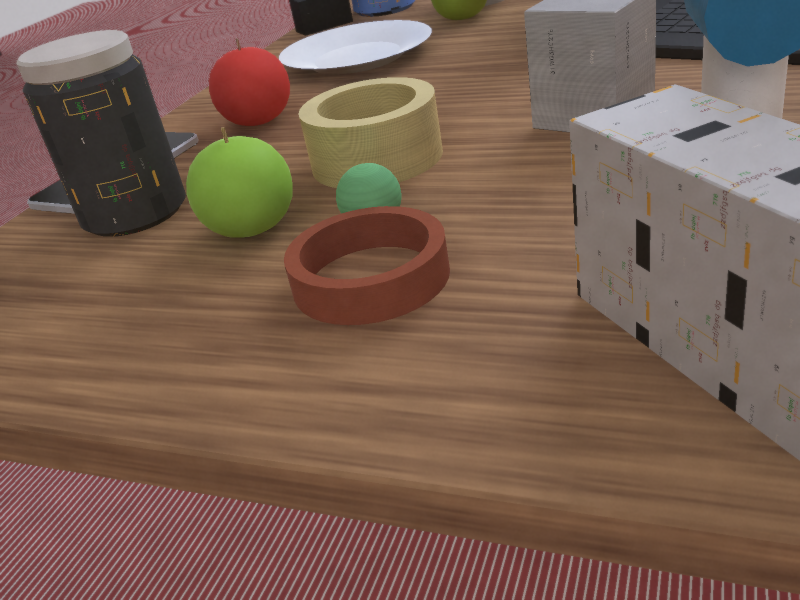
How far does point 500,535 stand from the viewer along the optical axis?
325 mm

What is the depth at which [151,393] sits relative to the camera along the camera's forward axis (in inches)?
16.11

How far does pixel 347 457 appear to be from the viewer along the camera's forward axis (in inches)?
13.61

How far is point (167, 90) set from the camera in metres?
3.66

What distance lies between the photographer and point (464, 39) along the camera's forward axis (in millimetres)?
871

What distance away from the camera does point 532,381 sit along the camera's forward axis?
369mm

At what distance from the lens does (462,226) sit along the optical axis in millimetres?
507

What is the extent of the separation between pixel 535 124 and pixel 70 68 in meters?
0.34

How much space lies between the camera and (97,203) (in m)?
0.56

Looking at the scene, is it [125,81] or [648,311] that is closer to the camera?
[648,311]

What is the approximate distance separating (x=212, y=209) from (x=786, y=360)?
35.1 cm

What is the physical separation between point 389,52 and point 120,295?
47.5cm

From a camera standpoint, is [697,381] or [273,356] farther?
[273,356]

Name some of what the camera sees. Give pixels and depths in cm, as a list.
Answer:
- jar (103, 132): 53.4 cm

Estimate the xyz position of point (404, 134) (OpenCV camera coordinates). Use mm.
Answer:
(3, -118, 565)

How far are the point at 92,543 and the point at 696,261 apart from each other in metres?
1.28

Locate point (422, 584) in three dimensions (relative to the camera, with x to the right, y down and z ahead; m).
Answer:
(0.033, 0.420, 1.169)

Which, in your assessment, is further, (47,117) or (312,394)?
(47,117)
